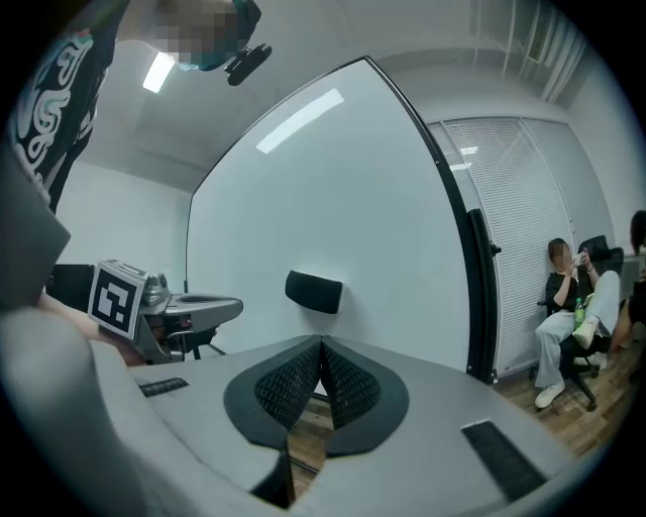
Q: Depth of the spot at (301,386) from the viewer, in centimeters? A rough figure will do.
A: Around 8 centimeters.
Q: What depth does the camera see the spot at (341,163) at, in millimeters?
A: Close to 267 millimeters.
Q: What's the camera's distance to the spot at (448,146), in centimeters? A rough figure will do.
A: Depth: 17 centimeters.
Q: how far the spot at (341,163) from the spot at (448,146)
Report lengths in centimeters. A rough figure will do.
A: Straight line: 19 centimeters.
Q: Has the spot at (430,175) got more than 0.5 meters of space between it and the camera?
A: No.
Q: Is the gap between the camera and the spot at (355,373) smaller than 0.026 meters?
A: No.
